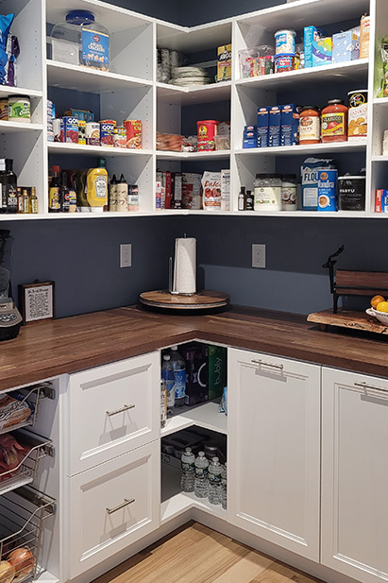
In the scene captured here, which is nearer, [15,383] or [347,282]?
[15,383]

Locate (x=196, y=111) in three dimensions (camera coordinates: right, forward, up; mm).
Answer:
(14, 3298, 909)

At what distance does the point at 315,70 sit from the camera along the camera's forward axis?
2.50m

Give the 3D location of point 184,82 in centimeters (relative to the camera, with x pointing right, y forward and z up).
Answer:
(-4, 300, 96)

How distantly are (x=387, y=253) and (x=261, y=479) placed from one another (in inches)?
41.4

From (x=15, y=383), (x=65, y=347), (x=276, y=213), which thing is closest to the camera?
(x=15, y=383)

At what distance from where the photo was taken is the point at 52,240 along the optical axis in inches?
110

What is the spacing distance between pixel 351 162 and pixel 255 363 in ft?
3.16

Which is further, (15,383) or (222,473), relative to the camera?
(222,473)

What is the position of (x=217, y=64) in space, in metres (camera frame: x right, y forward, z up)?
(0.11, 2.99, 1.04)

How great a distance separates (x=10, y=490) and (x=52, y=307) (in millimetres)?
845

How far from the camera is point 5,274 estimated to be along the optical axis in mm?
2489

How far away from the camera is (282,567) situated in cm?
249

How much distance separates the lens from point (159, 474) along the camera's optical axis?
8.34ft

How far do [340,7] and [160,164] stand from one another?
1143mm

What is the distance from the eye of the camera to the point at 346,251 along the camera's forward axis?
280cm

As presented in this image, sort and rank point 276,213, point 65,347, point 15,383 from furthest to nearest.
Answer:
point 276,213
point 65,347
point 15,383

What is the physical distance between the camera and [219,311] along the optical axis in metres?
2.98

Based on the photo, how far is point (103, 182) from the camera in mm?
2662

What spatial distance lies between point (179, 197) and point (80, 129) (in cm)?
70

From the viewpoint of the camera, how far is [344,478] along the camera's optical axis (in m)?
2.22

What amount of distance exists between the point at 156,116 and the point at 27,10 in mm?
775
